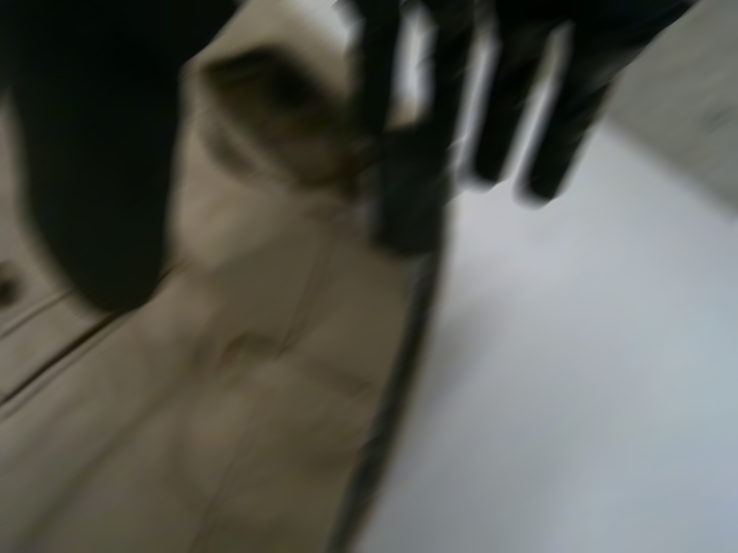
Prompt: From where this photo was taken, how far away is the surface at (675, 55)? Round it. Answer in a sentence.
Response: From where the picture was taken, the surface at (675, 55) is about 52 centimeters away.

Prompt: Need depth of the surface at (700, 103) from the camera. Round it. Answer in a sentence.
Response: The camera sees the surface at (700, 103) at a depth of 52 centimeters.

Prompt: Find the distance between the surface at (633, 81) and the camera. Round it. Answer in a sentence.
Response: The surface at (633, 81) is at a depth of 56 centimeters.

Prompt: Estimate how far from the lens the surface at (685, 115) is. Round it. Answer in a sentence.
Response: The photo places the surface at (685, 115) at a depth of 53 centimeters.

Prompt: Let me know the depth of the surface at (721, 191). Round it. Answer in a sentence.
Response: The range from the camera to the surface at (721, 191) is 54 centimeters.

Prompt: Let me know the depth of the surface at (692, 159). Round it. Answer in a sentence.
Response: The estimated depth of the surface at (692, 159) from the camera is 54 centimeters.

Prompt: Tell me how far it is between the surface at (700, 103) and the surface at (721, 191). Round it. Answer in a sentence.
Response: The vector from the surface at (700, 103) to the surface at (721, 191) has a length of 11 centimeters.

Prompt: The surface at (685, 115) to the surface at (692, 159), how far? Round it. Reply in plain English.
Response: Straight-line distance, the surface at (685, 115) to the surface at (692, 159): 5 centimeters.

